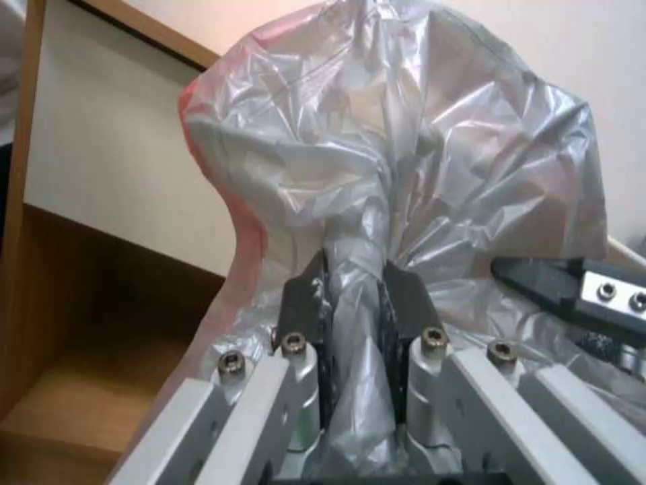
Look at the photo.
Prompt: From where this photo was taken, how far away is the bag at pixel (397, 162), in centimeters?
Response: 14.6 centimeters.

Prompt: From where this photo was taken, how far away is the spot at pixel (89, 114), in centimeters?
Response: 30.3 centimeters.

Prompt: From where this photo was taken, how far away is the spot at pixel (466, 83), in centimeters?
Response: 15.5 centimeters.

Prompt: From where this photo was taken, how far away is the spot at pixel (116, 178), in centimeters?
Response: 32.1 centimeters.

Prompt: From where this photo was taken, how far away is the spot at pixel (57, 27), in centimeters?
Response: 28.0 centimeters.

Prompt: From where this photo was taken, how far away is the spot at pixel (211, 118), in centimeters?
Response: 14.4 centimeters.

